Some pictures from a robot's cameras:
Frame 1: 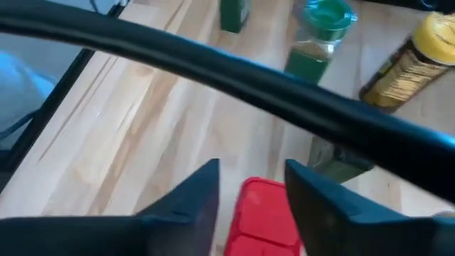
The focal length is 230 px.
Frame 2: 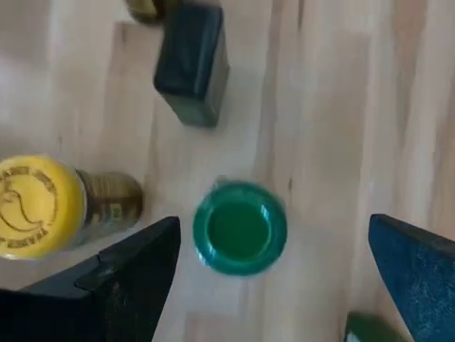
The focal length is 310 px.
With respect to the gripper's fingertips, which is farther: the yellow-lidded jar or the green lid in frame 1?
the yellow-lidded jar

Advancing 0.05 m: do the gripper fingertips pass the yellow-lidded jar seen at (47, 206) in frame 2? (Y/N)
Y

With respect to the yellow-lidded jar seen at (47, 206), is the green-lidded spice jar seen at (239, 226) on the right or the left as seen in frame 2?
right

